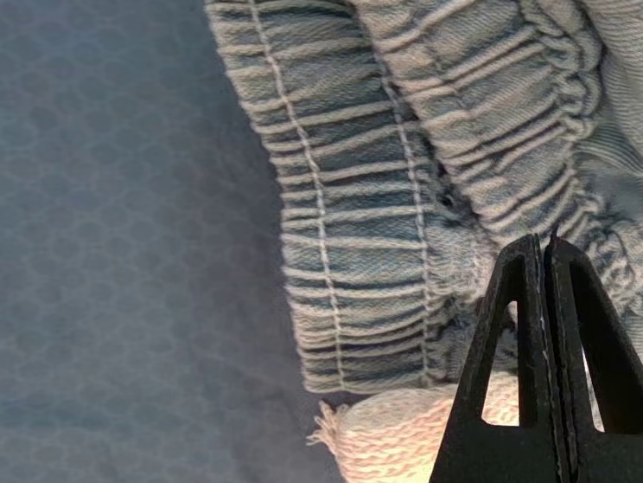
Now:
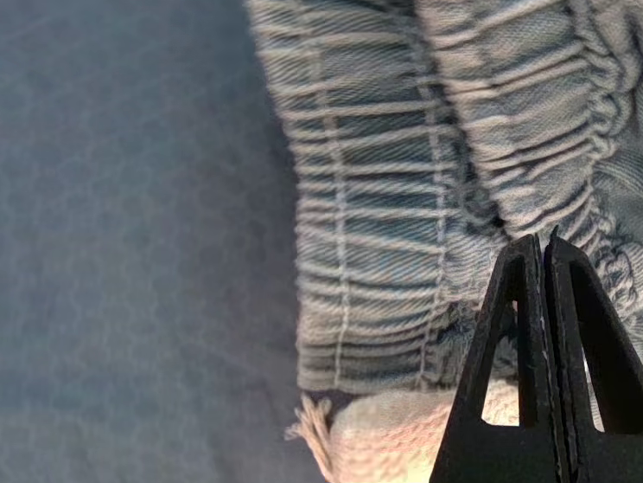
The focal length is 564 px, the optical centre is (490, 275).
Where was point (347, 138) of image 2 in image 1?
[321, 145]
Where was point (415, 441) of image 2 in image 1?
[416, 436]
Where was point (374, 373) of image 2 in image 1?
[378, 373]
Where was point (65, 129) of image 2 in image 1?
[70, 160]
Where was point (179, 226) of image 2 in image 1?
[185, 245]
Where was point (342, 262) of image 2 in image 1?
[327, 265]
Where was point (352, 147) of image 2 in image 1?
[327, 153]
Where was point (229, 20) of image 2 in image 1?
[216, 41]
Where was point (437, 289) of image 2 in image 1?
[426, 284]
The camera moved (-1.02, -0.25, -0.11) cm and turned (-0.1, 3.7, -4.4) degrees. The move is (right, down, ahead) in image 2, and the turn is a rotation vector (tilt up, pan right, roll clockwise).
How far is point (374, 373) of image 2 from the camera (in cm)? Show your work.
Same point in image 1: (378, 373)
Lens distortion: small
With the camera's turn undone = (378, 373) rotated by (0.1, -3.7, 4.4) degrees = (332, 363)
Shift in x = 332 - 374 = -42 px
Pixels from centre = 332 - 490 = -158 px
Depth = (focal length * move right - pixels from centre * move ahead) / shift = (564 * (-1.02) - (-158) * (-0.11)) / (-42) = (-575.28 - 17.38) / (-42) = -592.66 / (-42) = 14.1 cm
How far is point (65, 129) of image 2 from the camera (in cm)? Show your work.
Same point in image 1: (70, 160)
Lens distortion: small
With the camera's turn undone = (70, 160) rotated by (0.1, -3.7, 4.4) degrees = (21, 118)
Shift in x = 21 - 65 = -44 px
Pixels from centre = 21 - 490 = -469 px
Depth = (focal length * move right - pixels from centre * move ahead) / shift = (564 * (-1.02) - (-469) * (-0.11)) / (-44) = (-575.28 - 51.59) / (-44) = -626.87 / (-44) = 14.2 cm
